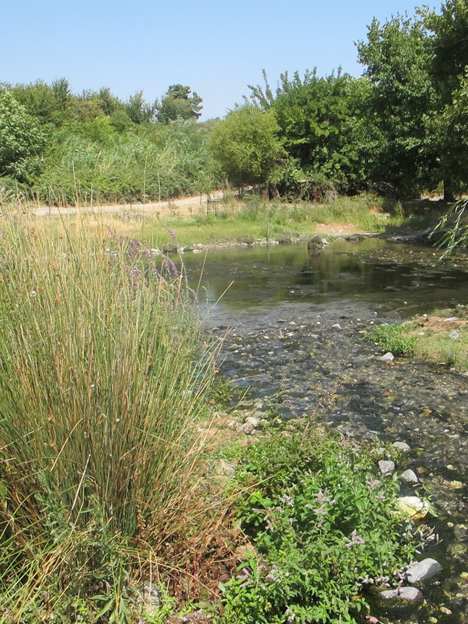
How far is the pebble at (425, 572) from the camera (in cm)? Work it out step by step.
Endpoints: (404, 576), (441, 565)
Physical span ~ 24.3 cm
Apparent span = sqrt((441 - 404)**2 + (576 - 565)**2) = 39 px
Focal length ~ 630 px
Depth = focal length * physical span / apparent span = 630 * 24.3 / 39 = 392.5 cm
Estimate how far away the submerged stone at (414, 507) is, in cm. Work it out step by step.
Endpoints: (396, 506), (429, 506)
Physical span ~ 24.8 cm
Apparent span = 429 - 396 = 33 px
Depth = focal length * physical span / apparent span = 630 * 24.8 / 33 = 473.5 cm
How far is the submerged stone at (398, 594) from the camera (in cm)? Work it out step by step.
Endpoints: (380, 592), (422, 596)
Physical span ~ 25.5 cm
Apparent span = sqrt((422 - 380)**2 + (596 - 592)**2) = 42 px
Depth = focal length * physical span / apparent span = 630 * 25.5 / 42 = 382.5 cm
